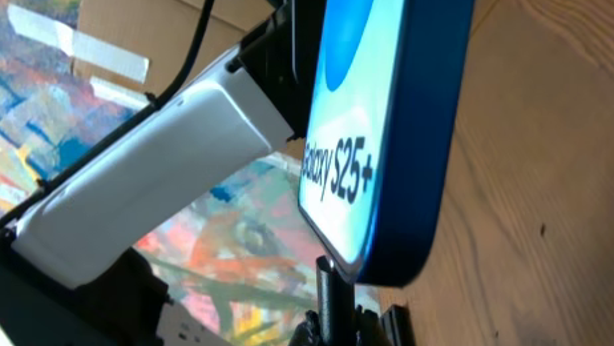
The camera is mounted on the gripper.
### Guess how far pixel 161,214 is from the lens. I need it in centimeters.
It's about 27.6 cm away.

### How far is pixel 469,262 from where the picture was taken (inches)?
Maybe 20.9 in.

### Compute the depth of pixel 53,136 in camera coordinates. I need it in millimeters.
Looks like 895 mm.

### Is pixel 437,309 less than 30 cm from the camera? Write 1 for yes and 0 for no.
0

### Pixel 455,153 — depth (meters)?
Roughly 0.655 m.

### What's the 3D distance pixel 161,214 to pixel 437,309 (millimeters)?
Approximately 410 mm.

